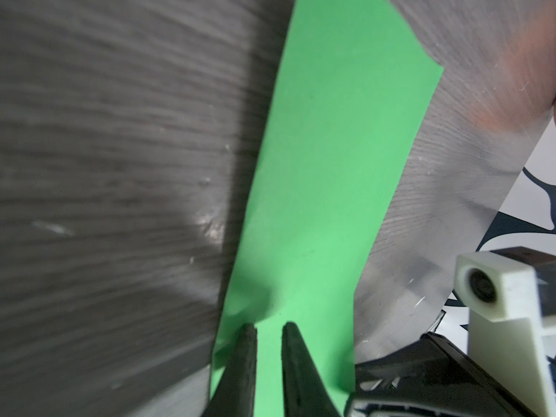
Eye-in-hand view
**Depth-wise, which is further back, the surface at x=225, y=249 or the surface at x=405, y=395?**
The surface at x=405, y=395.

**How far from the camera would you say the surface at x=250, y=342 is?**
8.1 centimetres.

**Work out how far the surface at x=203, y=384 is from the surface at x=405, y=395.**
11.3 centimetres.

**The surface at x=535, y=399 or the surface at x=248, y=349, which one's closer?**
The surface at x=248, y=349.

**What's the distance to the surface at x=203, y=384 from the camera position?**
9.4 centimetres.

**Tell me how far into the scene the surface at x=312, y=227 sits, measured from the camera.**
9.4 centimetres.

